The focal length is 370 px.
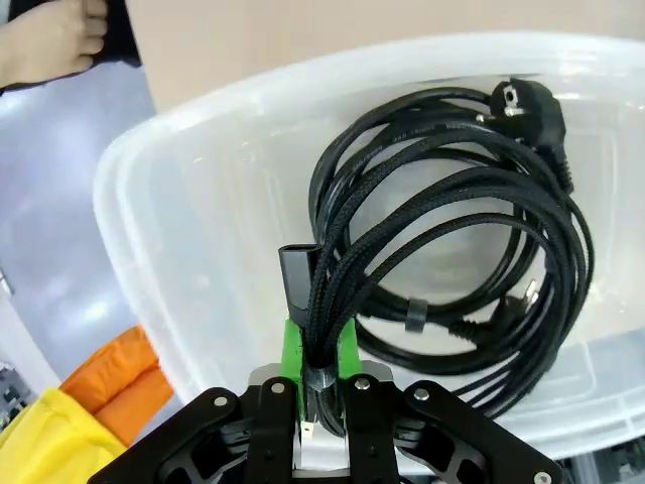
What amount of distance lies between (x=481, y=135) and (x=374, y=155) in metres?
0.06

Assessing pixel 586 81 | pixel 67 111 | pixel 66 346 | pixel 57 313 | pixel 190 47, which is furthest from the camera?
pixel 66 346

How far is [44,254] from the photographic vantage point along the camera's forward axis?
167.9 cm

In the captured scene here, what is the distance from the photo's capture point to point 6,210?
1.62 metres

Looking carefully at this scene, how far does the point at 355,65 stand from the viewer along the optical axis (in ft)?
0.38

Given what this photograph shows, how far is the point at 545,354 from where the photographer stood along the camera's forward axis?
16.7 centimetres

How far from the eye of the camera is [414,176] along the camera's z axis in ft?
0.71

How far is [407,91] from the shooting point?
0.20 metres

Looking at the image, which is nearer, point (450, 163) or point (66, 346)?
point (450, 163)

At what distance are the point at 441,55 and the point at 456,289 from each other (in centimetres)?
17.6

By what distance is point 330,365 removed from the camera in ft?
0.47

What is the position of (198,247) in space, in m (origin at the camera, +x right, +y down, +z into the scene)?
(-0.077, 0.000, 0.219)

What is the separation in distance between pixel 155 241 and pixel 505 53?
0.18m

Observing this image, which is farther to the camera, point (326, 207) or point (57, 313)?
point (57, 313)

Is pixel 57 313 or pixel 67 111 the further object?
pixel 57 313

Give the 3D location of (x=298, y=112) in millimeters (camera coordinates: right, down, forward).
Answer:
(-14, -85, 219)

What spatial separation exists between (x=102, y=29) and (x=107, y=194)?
31.0 centimetres

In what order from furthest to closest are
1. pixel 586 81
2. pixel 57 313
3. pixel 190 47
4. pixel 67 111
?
pixel 57 313, pixel 67 111, pixel 190 47, pixel 586 81

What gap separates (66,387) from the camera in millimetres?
879

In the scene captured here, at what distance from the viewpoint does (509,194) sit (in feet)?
0.45

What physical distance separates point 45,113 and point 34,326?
1.65m

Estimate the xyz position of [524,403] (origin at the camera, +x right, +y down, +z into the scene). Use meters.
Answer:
(0.133, 0.102, 0.199)

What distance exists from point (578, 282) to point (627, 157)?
0.12 metres
